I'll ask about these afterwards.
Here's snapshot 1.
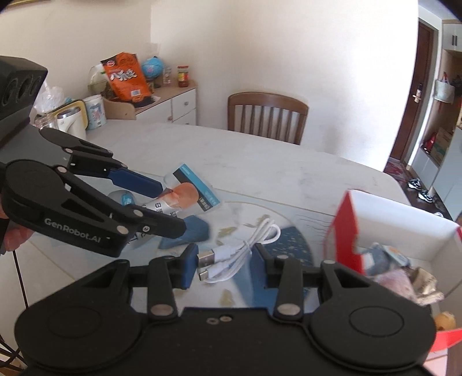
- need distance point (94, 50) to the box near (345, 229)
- around 117.7 cm
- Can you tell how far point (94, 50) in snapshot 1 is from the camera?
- around 70.1 cm
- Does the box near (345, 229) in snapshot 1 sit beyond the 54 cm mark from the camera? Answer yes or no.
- no
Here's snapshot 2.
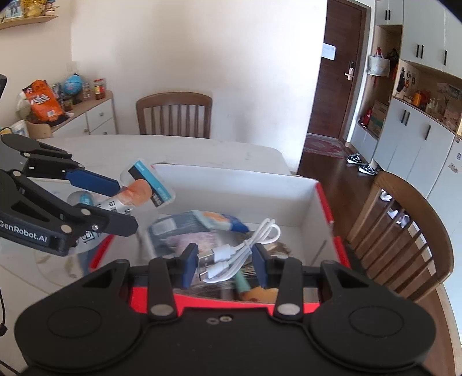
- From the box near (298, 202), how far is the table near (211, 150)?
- around 34.1 cm
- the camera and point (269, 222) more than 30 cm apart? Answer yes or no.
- no
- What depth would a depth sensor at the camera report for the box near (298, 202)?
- around 35.6 cm
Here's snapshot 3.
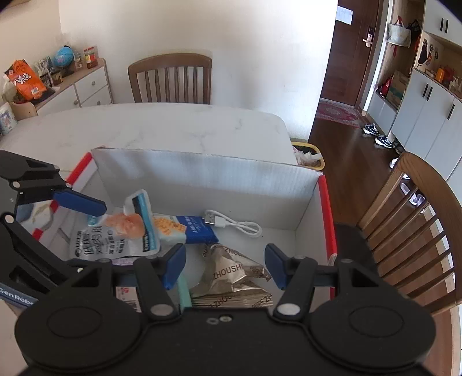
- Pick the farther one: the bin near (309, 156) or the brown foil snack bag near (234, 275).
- the bin
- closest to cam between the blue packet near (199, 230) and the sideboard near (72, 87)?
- the blue packet
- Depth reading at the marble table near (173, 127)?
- around 45.2 cm
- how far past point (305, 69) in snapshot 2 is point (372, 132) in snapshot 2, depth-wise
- around 103.7 cm
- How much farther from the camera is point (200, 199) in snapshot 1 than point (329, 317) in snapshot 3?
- 14.4 cm
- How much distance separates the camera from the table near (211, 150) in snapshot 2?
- around 61.6 cm
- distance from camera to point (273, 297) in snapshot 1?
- around 26.4 cm
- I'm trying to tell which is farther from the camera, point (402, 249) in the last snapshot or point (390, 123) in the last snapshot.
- point (390, 123) in the last snapshot
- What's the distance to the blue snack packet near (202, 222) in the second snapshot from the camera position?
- around 31.4 cm
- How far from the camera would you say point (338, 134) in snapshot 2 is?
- around 274.8 cm
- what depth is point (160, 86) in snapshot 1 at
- around 119.9 cm
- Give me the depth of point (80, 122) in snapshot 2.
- around 91.0 cm
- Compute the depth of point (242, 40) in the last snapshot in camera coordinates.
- around 86.3 cm
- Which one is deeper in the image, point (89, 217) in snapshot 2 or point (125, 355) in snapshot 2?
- point (89, 217) in snapshot 2
